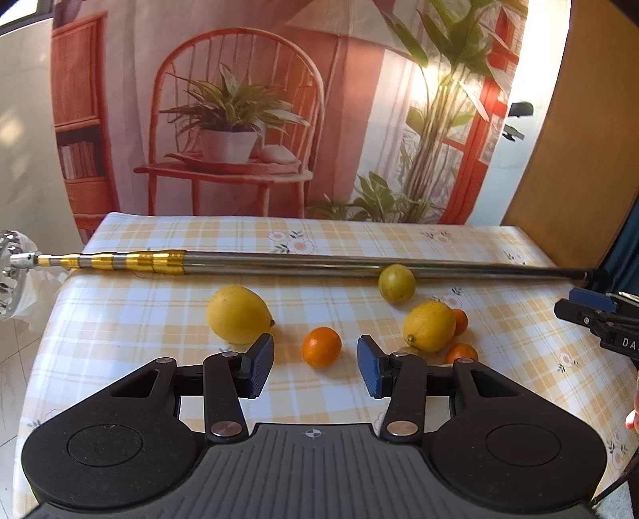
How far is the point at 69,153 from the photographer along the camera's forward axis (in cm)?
56.6

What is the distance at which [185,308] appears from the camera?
31.0 cm

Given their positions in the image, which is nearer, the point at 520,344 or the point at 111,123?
the point at 520,344

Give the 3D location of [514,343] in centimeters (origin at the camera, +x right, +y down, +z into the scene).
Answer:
(27.7, 10.1, 33.8)

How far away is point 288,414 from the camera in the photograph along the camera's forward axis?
0.792 ft

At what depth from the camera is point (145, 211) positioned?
0.74m

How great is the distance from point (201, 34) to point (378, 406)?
2.412ft

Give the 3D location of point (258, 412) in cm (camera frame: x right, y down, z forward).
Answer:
(-4.9, 12.5, 23.8)

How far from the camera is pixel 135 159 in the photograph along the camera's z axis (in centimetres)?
63.3

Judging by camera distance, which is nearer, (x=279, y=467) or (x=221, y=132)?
(x=279, y=467)

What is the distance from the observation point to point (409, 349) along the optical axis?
289 millimetres

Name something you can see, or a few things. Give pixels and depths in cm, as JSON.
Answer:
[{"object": "pole", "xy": [320, 262], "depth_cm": 36.8}, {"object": "small orange", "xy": [322, 346], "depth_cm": 26.9}, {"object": "bench", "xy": [119, 327], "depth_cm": 27.1}]

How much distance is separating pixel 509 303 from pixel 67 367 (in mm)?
593

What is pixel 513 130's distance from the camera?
0.79 m

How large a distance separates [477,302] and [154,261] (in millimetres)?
441

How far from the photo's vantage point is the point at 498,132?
0.66 meters

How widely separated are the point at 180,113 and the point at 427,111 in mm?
595

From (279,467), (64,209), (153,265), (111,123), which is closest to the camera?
(279,467)
